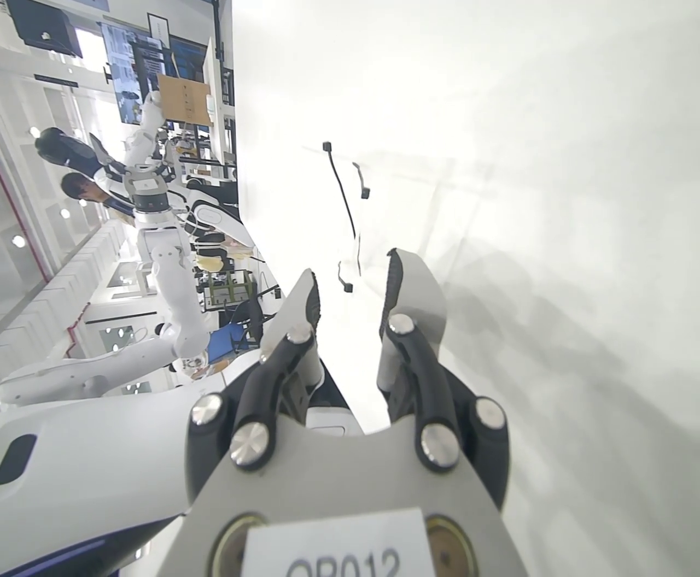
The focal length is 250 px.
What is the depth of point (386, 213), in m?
0.163
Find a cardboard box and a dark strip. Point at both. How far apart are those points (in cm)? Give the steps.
Cardboard box: at (183, 99), depth: about 143.2 cm
Dark strip: at (124, 317), depth: about 445.9 cm
Difference in the image plane: about 369.0 cm
Depth difference = 445.9 - 143.2 = 302.7 cm
Distance = sqrt(difference in the image plane^2 + depth difference^2) = sqrt(369.0^2 + 302.7^2) = 477.3 cm
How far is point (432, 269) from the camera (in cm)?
13.5
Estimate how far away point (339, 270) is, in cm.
22.8
